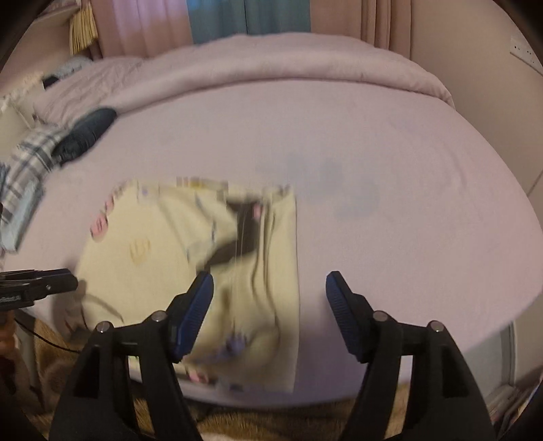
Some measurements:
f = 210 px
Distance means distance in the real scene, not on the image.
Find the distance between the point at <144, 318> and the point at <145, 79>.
Roughly 31.0 in in a straight line.
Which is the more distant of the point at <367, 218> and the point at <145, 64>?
The point at <145, 64> lies farther out.
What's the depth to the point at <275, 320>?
It's 5.9 in away.
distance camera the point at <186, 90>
19.7 in.
